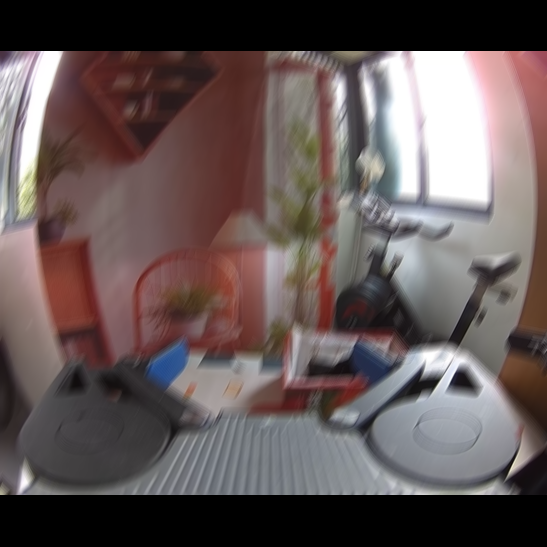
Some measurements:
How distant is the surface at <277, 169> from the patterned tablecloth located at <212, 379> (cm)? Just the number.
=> 79.8
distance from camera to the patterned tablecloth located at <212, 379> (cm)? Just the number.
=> 67.2
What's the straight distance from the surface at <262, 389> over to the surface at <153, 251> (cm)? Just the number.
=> 56.5
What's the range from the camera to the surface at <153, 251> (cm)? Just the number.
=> 80.2
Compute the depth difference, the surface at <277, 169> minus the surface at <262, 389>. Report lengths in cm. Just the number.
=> 31.1
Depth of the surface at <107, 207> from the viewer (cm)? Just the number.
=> 68.4
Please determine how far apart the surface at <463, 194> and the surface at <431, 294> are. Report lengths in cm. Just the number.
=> 63.9
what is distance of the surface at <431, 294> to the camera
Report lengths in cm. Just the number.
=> 126.6
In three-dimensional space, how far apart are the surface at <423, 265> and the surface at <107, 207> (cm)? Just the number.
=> 156.3
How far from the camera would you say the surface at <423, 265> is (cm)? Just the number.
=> 130.1
